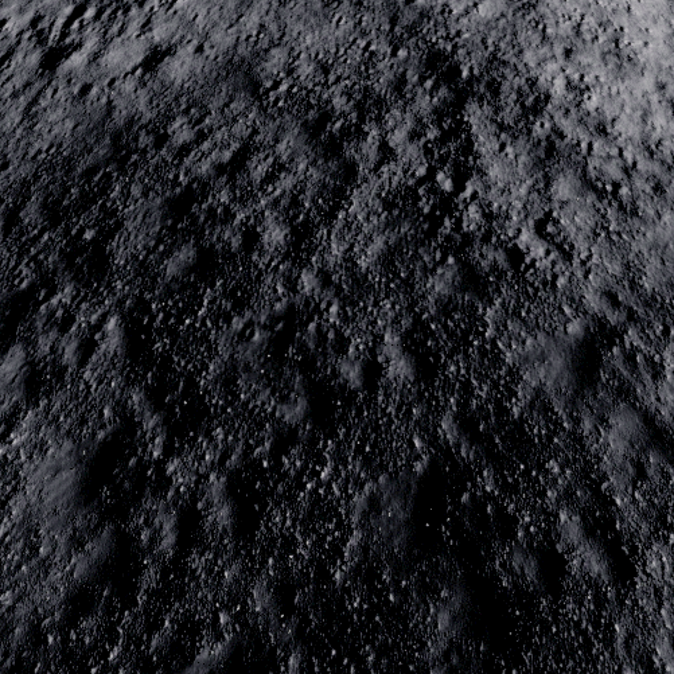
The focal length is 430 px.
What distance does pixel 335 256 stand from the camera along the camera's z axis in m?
9.44

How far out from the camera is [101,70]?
11.6 meters

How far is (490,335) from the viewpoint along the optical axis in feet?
28.5

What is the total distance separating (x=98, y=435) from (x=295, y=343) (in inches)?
161

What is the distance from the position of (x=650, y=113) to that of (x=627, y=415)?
8.82 metres

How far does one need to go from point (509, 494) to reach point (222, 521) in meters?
4.84

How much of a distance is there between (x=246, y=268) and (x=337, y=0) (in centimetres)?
1045

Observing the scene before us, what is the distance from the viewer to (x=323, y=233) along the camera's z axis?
31.8ft

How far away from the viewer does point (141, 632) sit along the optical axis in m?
6.85

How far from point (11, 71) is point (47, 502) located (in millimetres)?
12158

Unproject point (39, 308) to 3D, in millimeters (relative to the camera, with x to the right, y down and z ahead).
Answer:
(-6478, -625, 8971)

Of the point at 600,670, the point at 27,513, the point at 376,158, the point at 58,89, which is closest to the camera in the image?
the point at 600,670

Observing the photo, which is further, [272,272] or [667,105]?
[667,105]

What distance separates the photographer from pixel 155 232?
381 inches

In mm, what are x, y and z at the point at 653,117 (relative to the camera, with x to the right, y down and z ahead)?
(8364, -5863, 11600)

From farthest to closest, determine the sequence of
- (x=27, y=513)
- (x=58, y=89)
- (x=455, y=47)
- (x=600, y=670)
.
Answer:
1. (x=455, y=47)
2. (x=58, y=89)
3. (x=27, y=513)
4. (x=600, y=670)

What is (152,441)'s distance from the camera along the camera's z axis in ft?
26.1

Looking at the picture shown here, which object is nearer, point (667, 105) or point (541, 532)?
point (541, 532)

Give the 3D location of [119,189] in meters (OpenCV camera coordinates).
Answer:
(-5.41, -3.67, 10.13)

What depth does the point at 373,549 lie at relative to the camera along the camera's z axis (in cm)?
724

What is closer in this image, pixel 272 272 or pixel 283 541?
pixel 283 541

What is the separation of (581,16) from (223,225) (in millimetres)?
13692

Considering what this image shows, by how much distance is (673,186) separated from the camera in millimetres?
10488
